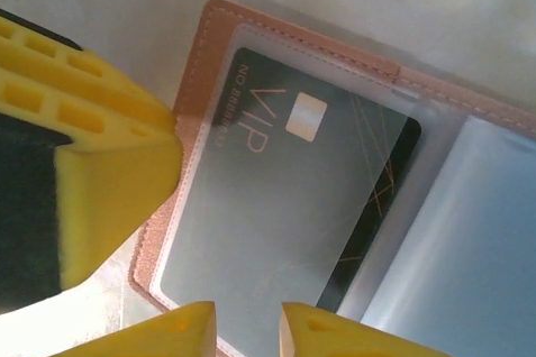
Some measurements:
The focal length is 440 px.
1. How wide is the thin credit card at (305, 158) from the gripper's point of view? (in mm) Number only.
55
